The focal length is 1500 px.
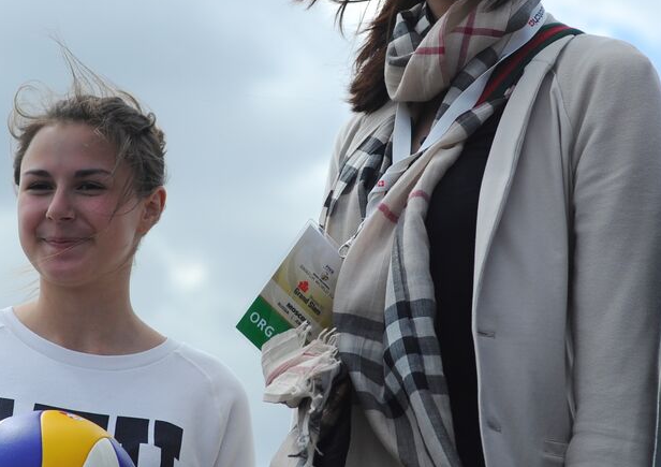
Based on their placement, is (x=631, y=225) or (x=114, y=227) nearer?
(x=631, y=225)

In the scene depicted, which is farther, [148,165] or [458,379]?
[148,165]

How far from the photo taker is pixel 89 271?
4466 millimetres

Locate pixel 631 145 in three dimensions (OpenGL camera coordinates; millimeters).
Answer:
(664, 194, -3300)

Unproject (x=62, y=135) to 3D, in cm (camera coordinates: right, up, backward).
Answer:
(-81, 30, -461)

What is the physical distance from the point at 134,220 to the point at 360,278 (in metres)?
1.40

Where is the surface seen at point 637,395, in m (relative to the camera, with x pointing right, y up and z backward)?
(0.64, -0.34, -3.11)

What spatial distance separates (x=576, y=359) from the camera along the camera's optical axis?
3212mm

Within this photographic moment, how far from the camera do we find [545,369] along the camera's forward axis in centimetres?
316

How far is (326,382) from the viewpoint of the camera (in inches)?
133

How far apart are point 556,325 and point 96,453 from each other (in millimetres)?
1238

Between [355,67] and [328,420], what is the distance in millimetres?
1086

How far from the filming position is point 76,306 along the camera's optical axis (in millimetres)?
4497

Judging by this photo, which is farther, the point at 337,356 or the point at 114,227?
the point at 114,227

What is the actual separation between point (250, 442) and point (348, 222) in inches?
41.8

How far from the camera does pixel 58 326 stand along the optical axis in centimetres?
447

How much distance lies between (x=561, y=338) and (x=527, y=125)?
508 millimetres

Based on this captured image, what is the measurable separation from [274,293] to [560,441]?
80 cm

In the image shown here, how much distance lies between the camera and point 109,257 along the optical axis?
4.52 metres

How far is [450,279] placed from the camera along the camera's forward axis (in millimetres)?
3331

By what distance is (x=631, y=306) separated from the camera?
3162 mm
